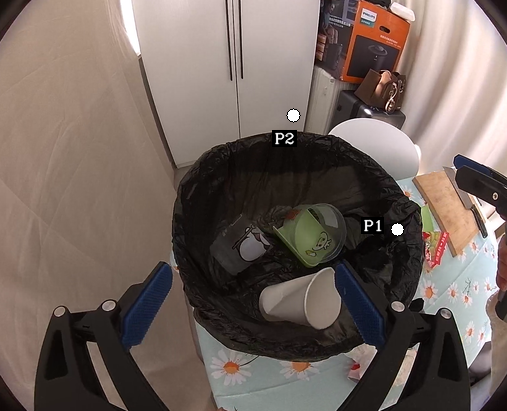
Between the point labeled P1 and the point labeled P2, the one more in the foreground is the point labeled P1.
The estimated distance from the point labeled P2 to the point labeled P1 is one hundred thirty-three centimetres.
